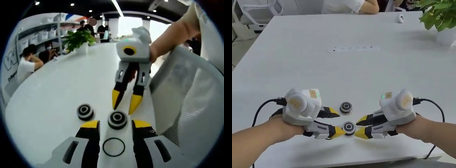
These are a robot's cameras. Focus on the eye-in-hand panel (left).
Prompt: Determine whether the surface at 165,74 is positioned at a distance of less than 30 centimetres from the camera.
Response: yep

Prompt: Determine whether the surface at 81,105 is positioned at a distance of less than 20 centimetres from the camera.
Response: yep

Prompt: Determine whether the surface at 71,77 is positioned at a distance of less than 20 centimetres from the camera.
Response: nope

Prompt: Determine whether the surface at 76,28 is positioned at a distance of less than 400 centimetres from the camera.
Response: yep

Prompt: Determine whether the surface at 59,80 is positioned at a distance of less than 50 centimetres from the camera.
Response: yep

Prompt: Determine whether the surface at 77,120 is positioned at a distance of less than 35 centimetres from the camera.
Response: yep

